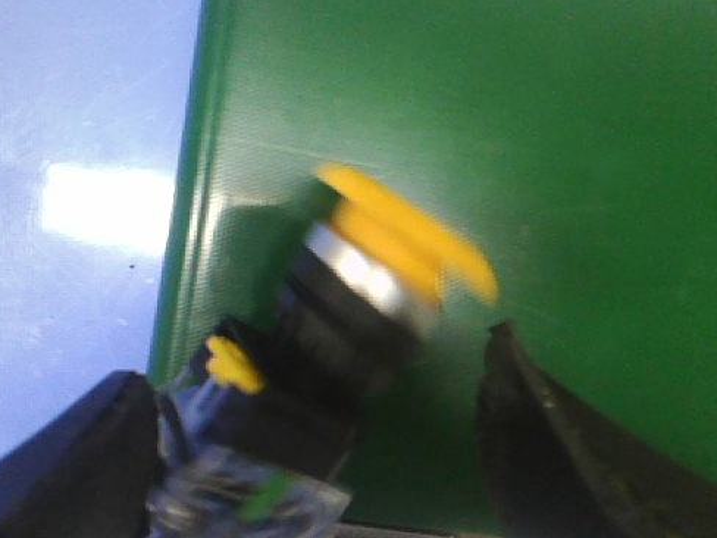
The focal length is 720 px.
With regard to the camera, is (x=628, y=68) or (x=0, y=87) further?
(x=0, y=87)

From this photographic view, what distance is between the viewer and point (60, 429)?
96 mm

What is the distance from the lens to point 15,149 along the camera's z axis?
0.228m

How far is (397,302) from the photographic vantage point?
0.456ft

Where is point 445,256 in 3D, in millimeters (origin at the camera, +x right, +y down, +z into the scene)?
(18, -3, 149)

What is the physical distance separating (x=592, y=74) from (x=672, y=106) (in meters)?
0.021

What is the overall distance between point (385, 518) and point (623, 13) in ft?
0.445

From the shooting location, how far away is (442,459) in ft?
0.589

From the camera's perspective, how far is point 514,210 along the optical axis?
0.179m

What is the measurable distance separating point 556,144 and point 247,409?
3.91 inches

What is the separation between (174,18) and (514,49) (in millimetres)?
116

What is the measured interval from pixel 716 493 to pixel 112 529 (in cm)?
7.7

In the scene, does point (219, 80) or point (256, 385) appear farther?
point (219, 80)

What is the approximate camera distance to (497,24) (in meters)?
0.176

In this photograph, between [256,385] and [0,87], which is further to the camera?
[0,87]

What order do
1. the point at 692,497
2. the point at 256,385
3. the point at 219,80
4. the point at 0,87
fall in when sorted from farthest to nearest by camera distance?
the point at 0,87 > the point at 219,80 > the point at 256,385 > the point at 692,497

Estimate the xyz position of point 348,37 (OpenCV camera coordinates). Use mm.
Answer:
(-2, -56, 172)

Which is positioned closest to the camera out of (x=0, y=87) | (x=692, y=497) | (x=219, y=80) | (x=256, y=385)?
(x=692, y=497)

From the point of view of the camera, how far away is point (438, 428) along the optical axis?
0.179 meters

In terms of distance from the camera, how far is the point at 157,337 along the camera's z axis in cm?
18.1

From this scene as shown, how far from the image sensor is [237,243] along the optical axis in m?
0.172

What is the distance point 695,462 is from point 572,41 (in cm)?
10.9

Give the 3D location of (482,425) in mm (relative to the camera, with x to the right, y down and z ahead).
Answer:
(21, 27, 126)
